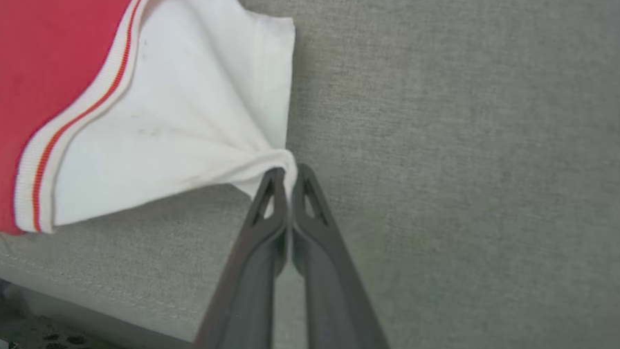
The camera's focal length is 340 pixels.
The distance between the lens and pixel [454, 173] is 0.157m.
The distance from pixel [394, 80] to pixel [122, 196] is 0.140m.
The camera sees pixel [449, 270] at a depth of 0.153m.
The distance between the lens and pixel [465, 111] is 0.159m.
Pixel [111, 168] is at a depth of 0.151m.
